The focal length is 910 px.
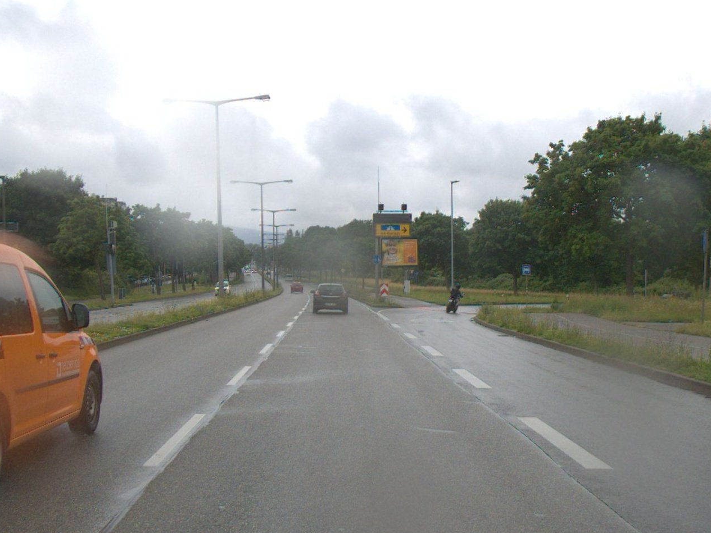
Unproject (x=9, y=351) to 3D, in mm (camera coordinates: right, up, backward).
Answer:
(-2545, -594, -6666)

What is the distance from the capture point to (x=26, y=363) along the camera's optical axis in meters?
7.06

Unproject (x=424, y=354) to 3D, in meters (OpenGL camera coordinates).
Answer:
(1.42, -1.72, -18.58)

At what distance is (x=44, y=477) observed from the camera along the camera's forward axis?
6.83 m

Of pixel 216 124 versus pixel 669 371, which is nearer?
pixel 669 371

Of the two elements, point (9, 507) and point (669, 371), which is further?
point (669, 371)

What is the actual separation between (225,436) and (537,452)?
2.96 meters

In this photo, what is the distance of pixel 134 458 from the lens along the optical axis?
7617 mm

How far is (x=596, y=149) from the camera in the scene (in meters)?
59.9

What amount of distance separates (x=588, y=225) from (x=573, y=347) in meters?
39.3

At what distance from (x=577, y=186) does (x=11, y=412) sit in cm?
5576

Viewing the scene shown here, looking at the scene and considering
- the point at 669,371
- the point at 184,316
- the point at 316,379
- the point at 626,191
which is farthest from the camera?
the point at 626,191

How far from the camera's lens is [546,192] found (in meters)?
62.0

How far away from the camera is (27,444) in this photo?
27.0 feet

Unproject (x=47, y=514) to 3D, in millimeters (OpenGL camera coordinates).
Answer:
(-2010, -1542, -5887)

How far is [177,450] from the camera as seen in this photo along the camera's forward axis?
7.90m

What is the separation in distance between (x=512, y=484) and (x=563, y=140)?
59161 mm

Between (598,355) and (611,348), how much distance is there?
11.3 inches

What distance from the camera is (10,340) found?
678cm

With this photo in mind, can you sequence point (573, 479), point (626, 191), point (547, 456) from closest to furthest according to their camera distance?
point (573, 479) → point (547, 456) → point (626, 191)

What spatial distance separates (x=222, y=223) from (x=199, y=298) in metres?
12.8

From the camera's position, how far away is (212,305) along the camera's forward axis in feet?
129
